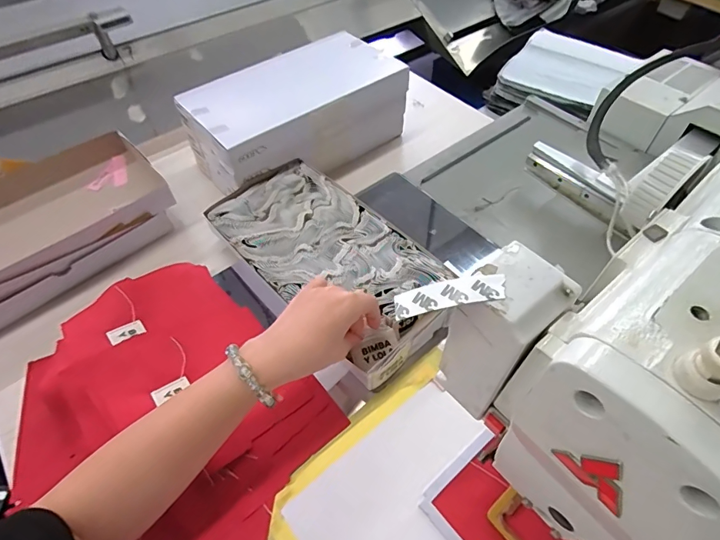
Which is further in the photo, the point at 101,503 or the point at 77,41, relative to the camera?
the point at 77,41

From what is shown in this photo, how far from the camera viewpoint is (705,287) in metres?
0.205

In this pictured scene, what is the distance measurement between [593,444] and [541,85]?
0.873 metres

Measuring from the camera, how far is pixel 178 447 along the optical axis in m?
0.328

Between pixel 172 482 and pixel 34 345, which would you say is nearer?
pixel 172 482

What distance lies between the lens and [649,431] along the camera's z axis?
0.173 m

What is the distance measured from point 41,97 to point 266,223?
71.5 centimetres

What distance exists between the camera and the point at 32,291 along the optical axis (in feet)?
1.669

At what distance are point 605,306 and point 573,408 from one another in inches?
2.15

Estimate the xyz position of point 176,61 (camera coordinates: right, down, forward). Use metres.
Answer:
(-0.429, -0.488, 1.002)

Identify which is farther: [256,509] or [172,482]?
[256,509]

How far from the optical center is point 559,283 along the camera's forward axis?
220mm

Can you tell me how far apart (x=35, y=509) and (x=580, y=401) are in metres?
0.364

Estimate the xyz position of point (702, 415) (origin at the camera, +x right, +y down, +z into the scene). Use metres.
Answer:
(0.134, 0.057, 0.168)

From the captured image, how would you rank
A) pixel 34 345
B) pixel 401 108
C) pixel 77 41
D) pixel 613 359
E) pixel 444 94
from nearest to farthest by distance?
pixel 613 359
pixel 34 345
pixel 401 108
pixel 444 94
pixel 77 41

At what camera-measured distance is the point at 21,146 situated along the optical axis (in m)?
0.863

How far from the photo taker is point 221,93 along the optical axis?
0.612 meters

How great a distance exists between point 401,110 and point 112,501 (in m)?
0.616

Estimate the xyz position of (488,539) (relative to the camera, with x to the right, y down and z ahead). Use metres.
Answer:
(0.108, 0.227, 0.361)

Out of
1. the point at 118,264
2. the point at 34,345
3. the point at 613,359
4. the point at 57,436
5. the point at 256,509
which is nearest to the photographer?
the point at 613,359

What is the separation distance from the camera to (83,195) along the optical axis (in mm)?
607

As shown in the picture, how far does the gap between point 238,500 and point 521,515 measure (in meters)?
0.250

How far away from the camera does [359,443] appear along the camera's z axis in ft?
1.349
